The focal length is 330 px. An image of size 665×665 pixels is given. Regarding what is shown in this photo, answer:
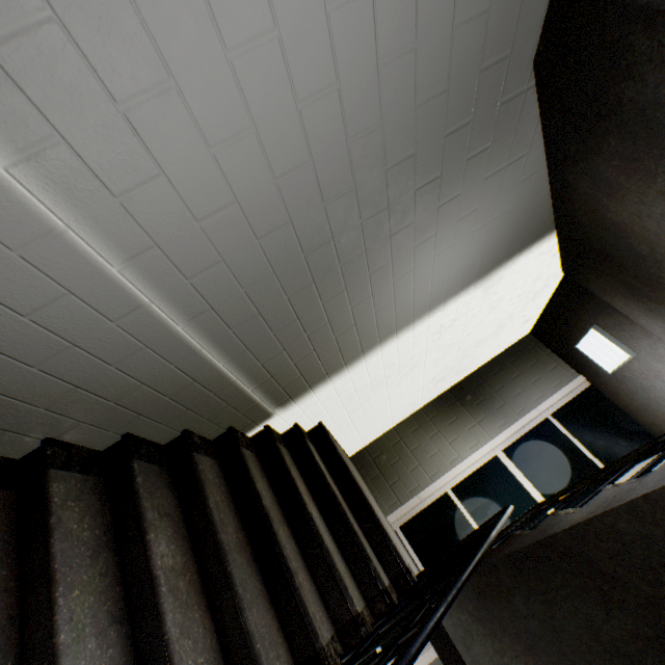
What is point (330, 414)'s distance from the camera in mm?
3244

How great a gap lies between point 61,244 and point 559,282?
15.8 ft

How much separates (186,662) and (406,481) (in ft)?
11.7

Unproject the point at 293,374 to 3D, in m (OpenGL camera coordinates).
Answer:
(-0.28, -0.30, -2.35)

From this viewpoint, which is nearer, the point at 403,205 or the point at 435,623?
the point at 435,623

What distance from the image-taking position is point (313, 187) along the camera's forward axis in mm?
1380

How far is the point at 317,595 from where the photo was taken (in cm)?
200

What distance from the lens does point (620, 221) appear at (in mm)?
2076

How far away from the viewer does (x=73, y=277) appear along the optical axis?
114 centimetres

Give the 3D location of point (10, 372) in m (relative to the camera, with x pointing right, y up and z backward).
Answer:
(-1.22, -0.15, -1.26)

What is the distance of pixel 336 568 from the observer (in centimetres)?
209

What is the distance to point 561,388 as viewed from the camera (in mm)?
4668

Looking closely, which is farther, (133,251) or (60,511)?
(60,511)

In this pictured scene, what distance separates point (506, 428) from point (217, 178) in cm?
473

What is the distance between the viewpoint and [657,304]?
270 centimetres

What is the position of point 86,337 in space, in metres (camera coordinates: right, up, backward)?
(-0.97, -0.02, -1.32)

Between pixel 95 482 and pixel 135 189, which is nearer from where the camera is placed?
pixel 135 189

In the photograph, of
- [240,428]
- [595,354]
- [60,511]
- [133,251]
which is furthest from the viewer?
[595,354]

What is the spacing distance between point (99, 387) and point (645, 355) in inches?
197

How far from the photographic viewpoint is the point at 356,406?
11.4 ft

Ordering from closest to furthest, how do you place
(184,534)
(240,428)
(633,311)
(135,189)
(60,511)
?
(135,189), (60,511), (184,534), (240,428), (633,311)

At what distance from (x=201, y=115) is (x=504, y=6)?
123cm

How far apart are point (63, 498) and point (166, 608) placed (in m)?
0.65
